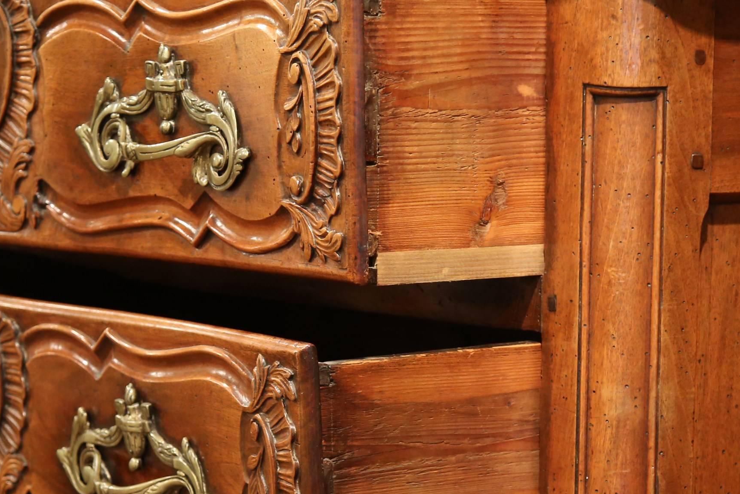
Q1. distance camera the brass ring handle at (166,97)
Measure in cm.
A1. 216.7 centimeters

